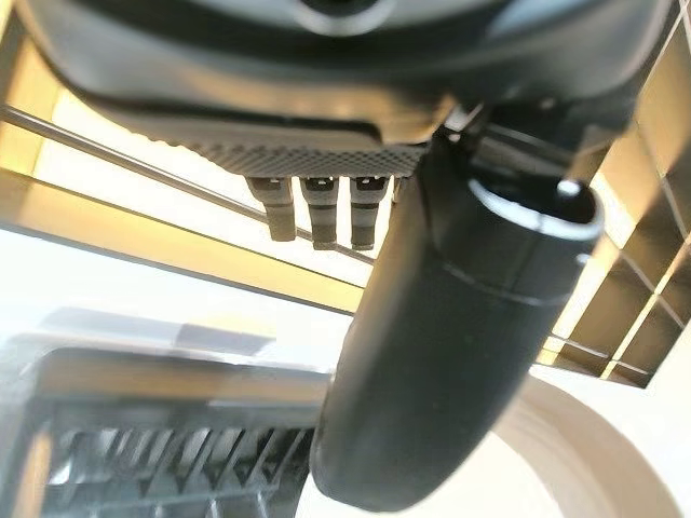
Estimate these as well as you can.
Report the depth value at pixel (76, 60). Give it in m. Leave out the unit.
0.043
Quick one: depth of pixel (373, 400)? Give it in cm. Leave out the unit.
6.8
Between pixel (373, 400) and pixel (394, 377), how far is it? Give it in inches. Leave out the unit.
0.3
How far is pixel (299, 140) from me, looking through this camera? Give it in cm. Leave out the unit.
6.2
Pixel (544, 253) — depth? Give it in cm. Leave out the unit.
4.8
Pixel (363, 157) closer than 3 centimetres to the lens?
No
